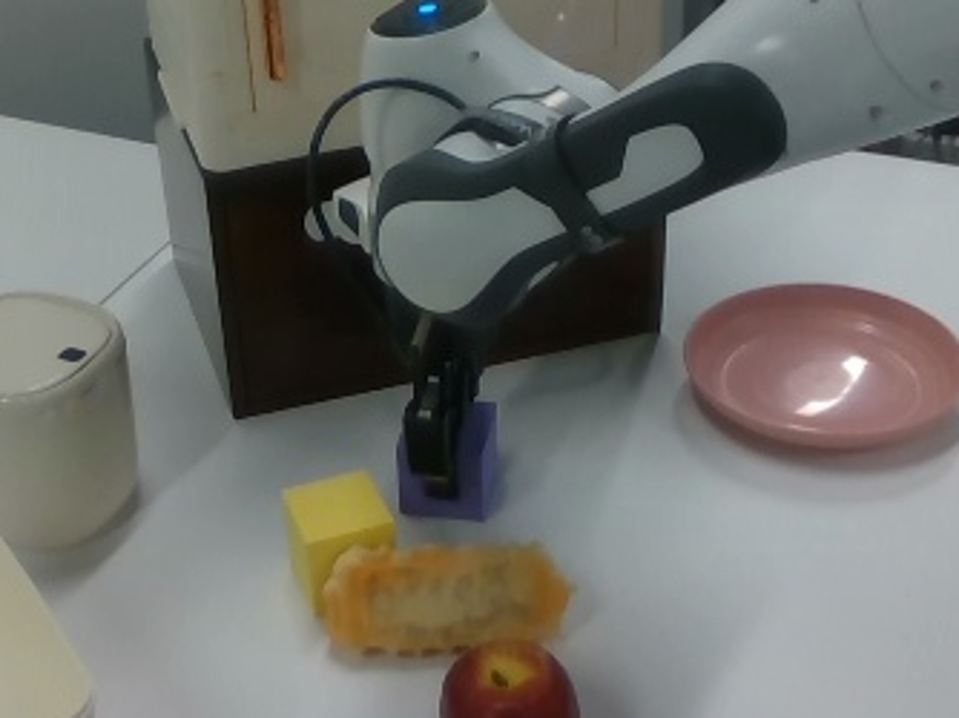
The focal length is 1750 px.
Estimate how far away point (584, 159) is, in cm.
85.1
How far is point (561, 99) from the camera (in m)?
0.975
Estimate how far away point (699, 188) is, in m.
0.825
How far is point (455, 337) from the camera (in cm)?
110.7
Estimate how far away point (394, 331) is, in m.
1.126
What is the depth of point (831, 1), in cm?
77.6
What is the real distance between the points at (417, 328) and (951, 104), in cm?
40.7
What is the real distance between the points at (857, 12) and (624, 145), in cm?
12.3
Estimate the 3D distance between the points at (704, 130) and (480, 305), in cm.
17.4
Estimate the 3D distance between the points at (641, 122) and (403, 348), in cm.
33.5
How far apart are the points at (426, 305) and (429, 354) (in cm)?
17.3
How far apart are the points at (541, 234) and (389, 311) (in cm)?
25.1
